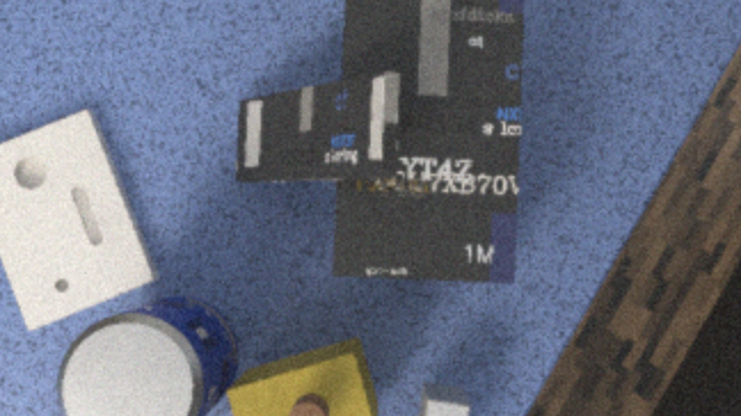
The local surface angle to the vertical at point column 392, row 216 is 90 deg.
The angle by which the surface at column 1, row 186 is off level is 0 deg.
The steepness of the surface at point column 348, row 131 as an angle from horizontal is 60 deg.
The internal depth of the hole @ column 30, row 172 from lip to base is 10 mm.
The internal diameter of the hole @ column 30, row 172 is 18 mm.
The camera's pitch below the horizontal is 89 deg.
